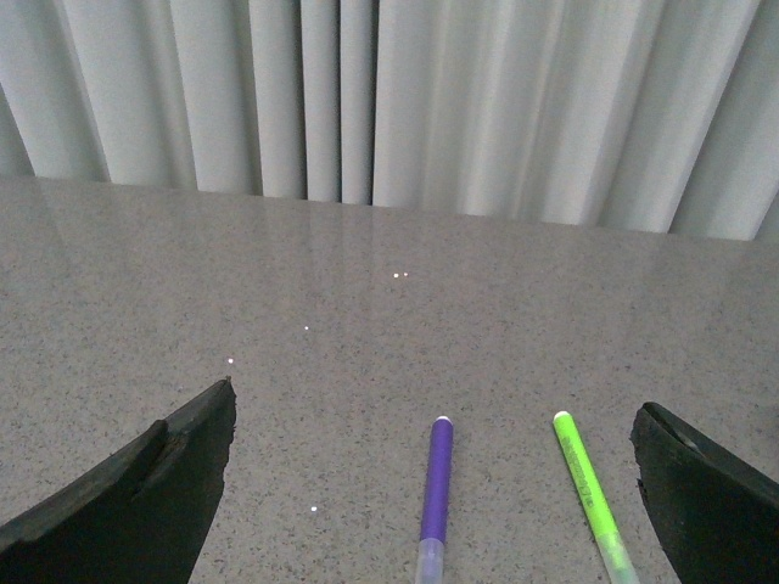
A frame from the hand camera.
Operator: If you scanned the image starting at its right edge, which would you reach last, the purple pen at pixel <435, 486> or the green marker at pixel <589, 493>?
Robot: the purple pen
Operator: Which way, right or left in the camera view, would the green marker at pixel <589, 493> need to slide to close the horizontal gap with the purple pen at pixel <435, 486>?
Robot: left
